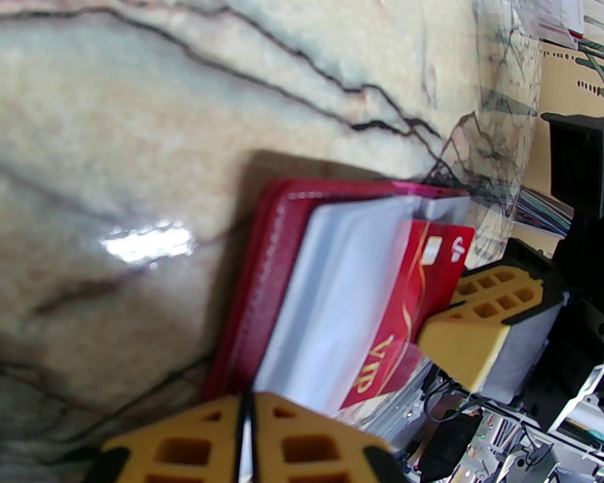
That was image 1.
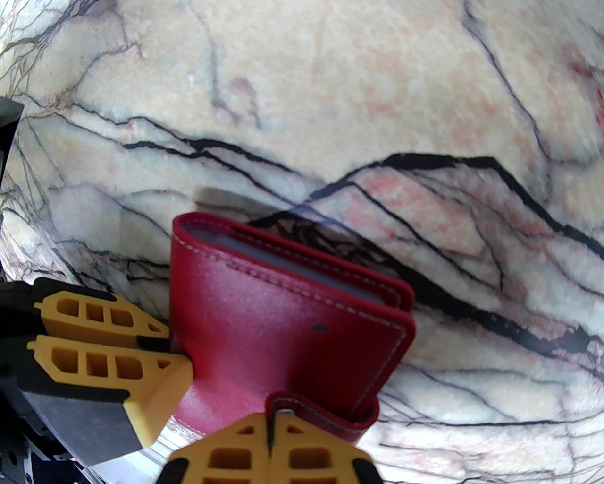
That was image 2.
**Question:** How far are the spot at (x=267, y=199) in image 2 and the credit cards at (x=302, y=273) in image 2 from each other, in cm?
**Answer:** A string stretched from the spot at (x=267, y=199) in image 2 to the credit cards at (x=302, y=273) in image 2 would measure 2.4 cm.

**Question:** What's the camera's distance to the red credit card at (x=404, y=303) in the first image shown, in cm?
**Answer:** From where the picture was taken, the red credit card at (x=404, y=303) in the first image shown is about 13.7 cm away.

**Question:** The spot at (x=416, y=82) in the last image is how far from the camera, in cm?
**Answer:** The spot at (x=416, y=82) in the last image sits 6.4 cm from the camera.

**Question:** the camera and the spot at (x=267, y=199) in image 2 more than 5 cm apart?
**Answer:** yep

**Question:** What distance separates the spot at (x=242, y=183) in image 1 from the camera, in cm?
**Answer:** The depth of the spot at (x=242, y=183) in image 1 is 6.9 cm.

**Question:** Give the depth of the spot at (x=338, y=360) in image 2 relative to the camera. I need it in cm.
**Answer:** The z-distance from the camera to the spot at (x=338, y=360) in image 2 is 8.1 cm.

